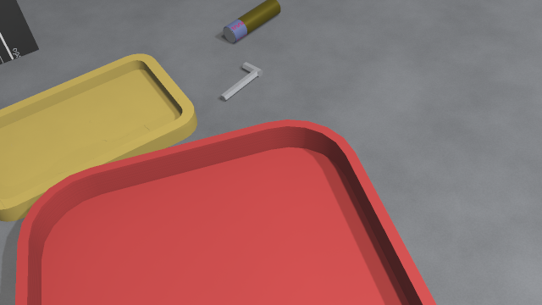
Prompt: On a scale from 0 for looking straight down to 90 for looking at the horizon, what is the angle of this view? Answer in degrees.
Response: 43

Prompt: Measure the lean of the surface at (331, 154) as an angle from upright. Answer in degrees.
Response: 1

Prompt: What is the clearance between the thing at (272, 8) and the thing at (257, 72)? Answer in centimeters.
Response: 2.7

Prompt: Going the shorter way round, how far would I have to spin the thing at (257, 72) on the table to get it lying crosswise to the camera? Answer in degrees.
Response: 48

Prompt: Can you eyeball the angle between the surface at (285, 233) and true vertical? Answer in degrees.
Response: 90

